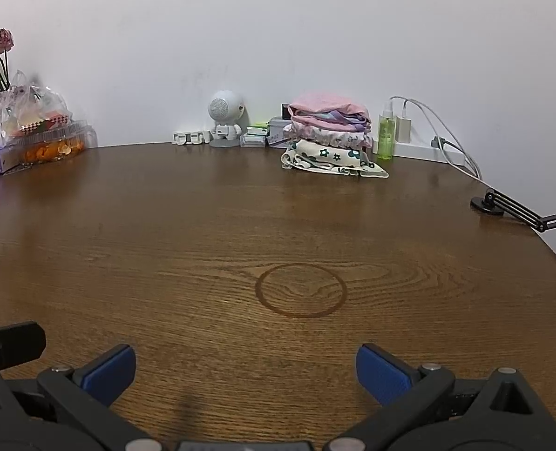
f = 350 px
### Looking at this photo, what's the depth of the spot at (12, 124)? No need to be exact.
About 71 centimetres.

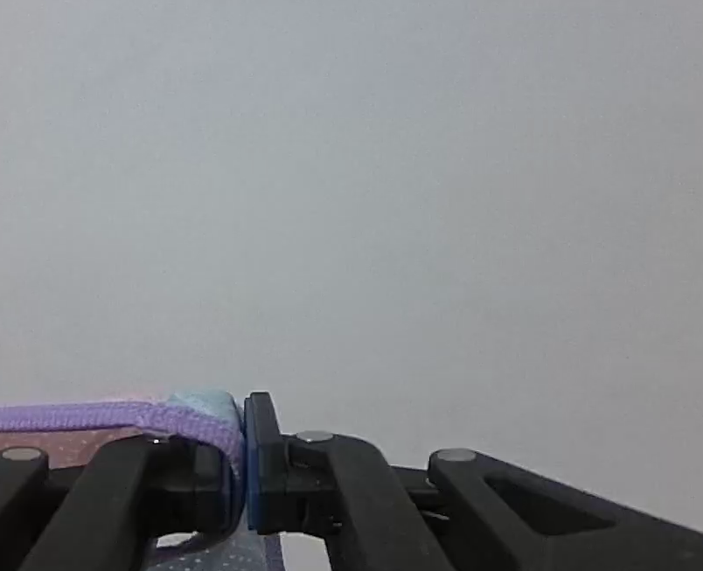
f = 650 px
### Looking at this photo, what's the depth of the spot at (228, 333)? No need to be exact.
About 73 centimetres.

